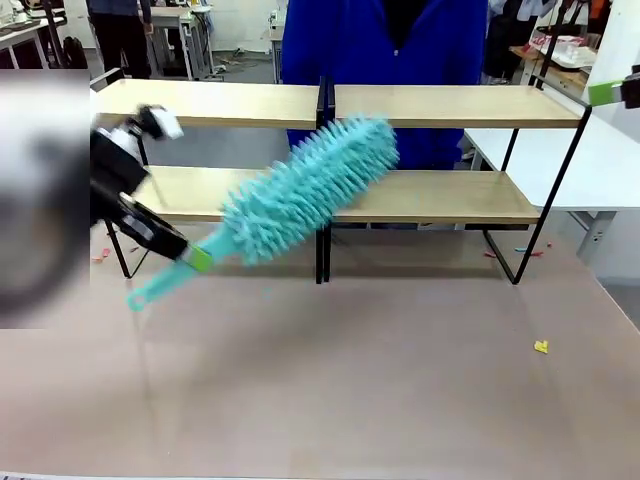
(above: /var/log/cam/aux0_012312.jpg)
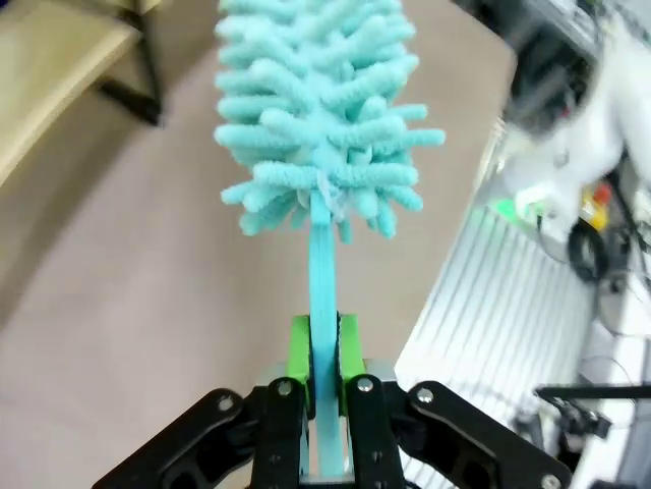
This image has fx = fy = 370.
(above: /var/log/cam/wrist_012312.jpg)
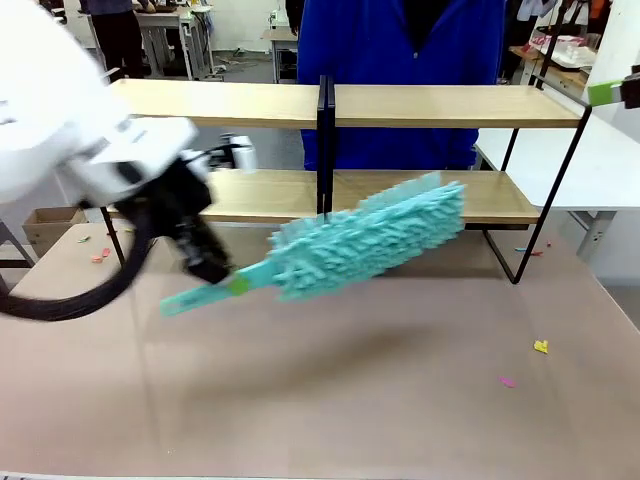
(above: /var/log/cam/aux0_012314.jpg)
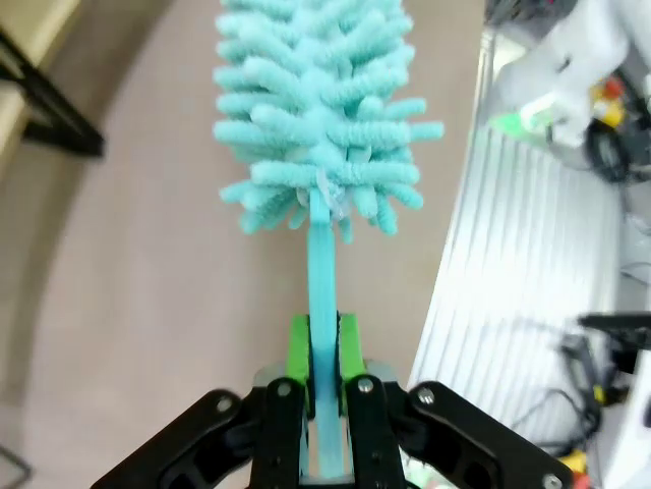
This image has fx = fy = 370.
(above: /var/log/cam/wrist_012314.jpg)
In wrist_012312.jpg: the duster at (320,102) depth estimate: 115 mm
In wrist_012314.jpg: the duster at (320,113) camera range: 113 mm
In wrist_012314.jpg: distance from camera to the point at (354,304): 369 mm
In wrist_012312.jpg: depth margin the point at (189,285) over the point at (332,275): 240 mm
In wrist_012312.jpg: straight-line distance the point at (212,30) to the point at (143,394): 482 mm
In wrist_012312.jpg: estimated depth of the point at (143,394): 331 mm
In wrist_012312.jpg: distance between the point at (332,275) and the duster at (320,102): 60 mm
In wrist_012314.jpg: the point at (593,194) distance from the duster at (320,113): 740 mm
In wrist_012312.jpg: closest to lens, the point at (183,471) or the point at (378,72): The point at (183,471)
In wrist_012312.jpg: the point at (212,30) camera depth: 450 mm
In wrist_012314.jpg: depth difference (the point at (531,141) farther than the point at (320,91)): 472 mm
